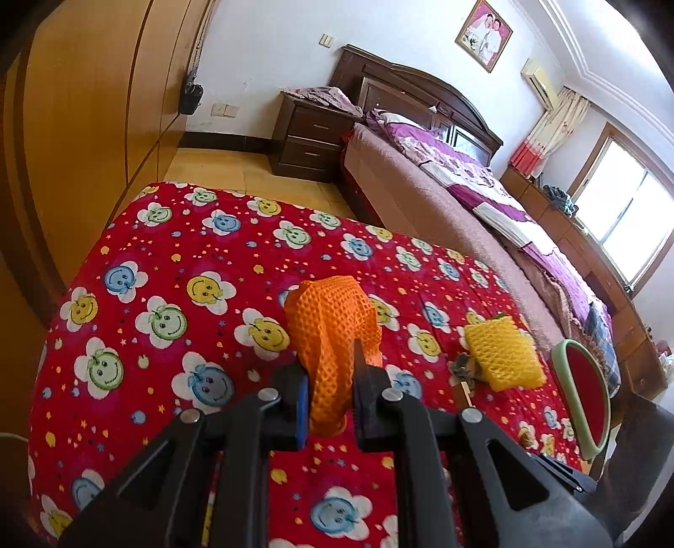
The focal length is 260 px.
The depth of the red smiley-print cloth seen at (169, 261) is 183 millimetres.
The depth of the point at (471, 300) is 312 millimetres.
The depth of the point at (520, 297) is 679 millimetres.
